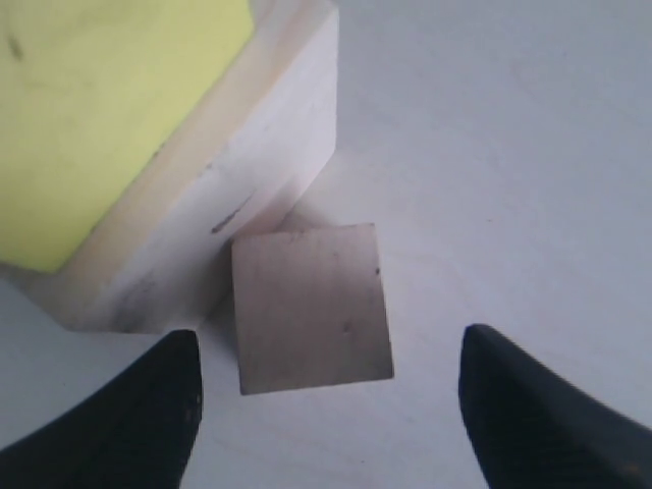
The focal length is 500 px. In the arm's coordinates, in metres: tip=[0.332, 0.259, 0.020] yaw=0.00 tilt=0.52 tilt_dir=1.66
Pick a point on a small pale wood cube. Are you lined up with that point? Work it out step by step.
Small pale wood cube: pixel (311, 316)
Going straight down, the gripper lands at: (331, 364)
Offset right in the picture ~ -0.005 m
Offset up in the picture ~ 0.011 m
Picture right, in the arm's axes = (cos(yaw), sin(yaw)) = (cos(0.00), sin(0.00)) = (1.000, 0.000)
Picture up, in the arm's axes = (-sin(yaw), cos(yaw)) = (0.000, 1.000)
Move = offset right * picture right + offset up * picture up = -0.005 * (1.000, 0.000) + 0.011 * (0.000, 1.000) = (-0.005, 0.011) m
New position = tip + move = (0.332, 0.259) + (-0.005, 0.011) = (0.327, 0.270) m
Distance to move = sqrt((-0.005)**2 + 0.011**2) = 0.012 m
Lined up (within 0.02 m)? 0.012 < 0.02, so yes
